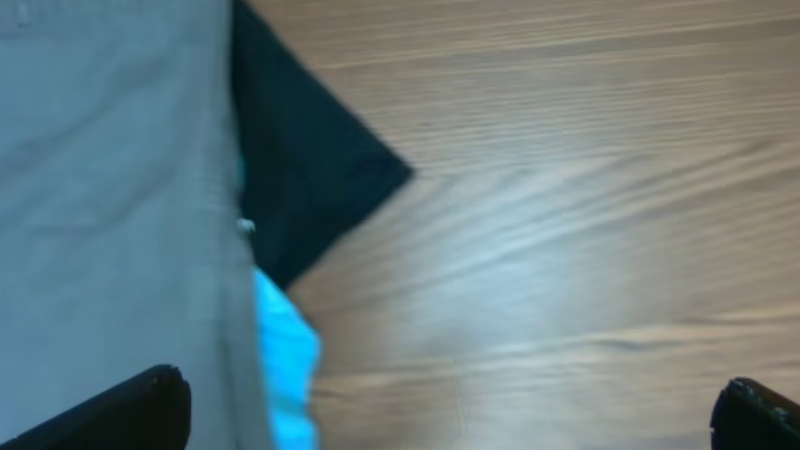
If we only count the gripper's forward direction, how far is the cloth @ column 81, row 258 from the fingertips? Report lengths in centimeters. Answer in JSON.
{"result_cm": 19}

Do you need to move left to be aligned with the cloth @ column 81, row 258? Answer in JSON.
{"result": true}

